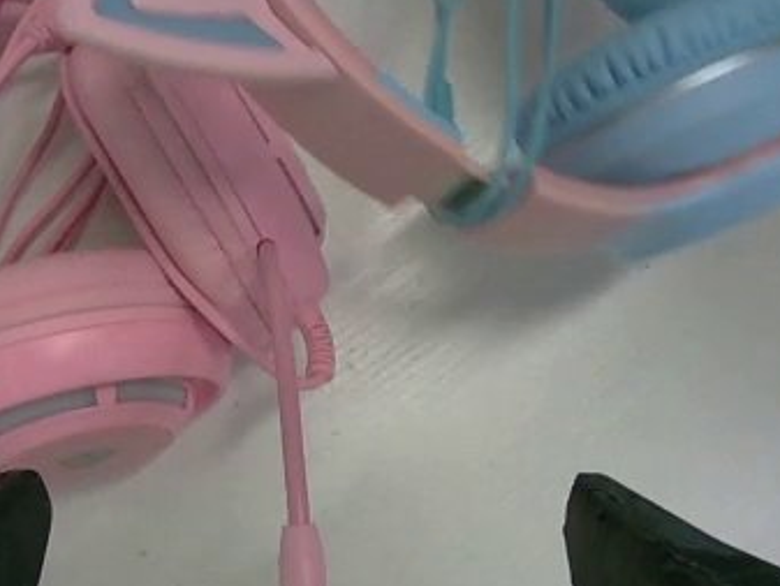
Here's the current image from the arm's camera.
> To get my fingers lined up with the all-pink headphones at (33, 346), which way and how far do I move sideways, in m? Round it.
0.07 left
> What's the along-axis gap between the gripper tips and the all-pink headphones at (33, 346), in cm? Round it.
8
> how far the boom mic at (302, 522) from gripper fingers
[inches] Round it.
2
